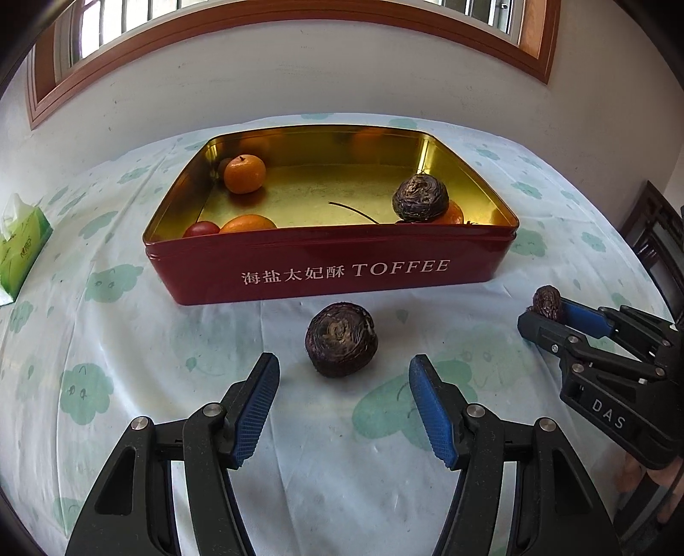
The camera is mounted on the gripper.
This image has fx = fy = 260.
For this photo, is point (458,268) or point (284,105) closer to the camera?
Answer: point (458,268)
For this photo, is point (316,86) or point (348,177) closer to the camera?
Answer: point (348,177)
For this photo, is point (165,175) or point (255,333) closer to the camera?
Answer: point (255,333)
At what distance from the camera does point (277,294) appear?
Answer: Around 152 millimetres.
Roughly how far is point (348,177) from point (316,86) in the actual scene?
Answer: Estimated: 391 millimetres.
